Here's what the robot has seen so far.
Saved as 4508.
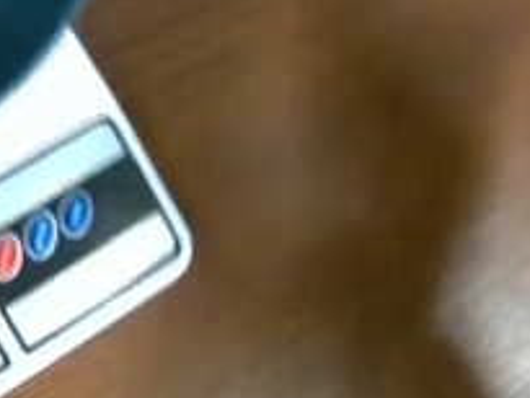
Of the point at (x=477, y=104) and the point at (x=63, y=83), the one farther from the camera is the point at (x=477, y=104).
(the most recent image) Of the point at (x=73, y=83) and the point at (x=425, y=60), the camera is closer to the point at (x=73, y=83).
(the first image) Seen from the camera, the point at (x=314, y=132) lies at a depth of 35.1 centimetres.
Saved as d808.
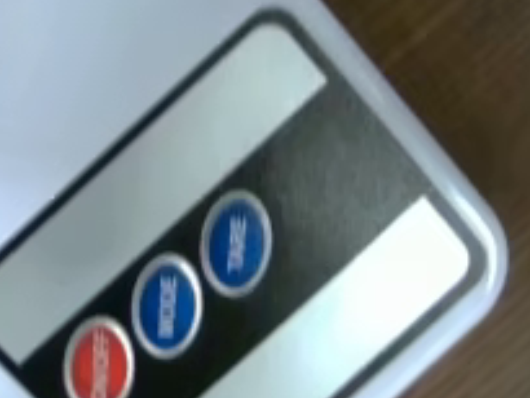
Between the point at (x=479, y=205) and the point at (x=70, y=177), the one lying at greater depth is the point at (x=479, y=205).
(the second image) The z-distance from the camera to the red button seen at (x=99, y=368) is 12.8 centimetres.
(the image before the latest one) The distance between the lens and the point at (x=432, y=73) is 38.4 centimetres.
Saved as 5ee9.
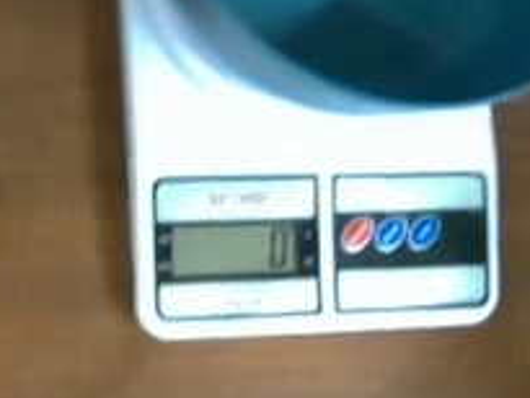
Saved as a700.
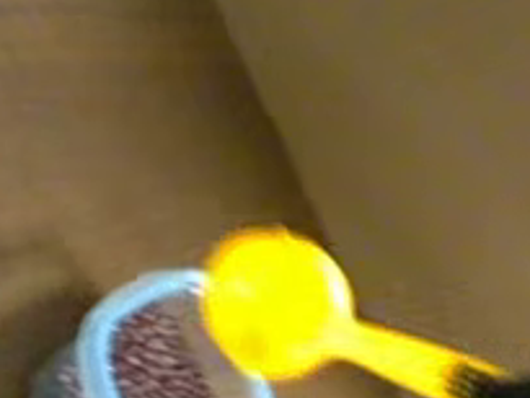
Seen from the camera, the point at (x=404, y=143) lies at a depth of 91.0 centimetres.
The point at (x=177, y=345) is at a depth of 53.5 centimetres.
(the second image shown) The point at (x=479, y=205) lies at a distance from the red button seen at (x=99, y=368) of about 6.6 centimetres.
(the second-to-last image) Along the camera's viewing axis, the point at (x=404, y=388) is 37.3 centimetres out.
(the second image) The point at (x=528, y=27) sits 16.4 centimetres from the camera.
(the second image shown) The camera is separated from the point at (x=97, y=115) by 12.6 centimetres.
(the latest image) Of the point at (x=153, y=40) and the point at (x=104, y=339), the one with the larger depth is the point at (x=153, y=40).
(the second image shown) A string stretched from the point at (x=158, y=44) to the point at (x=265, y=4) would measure 1.7 centimetres.
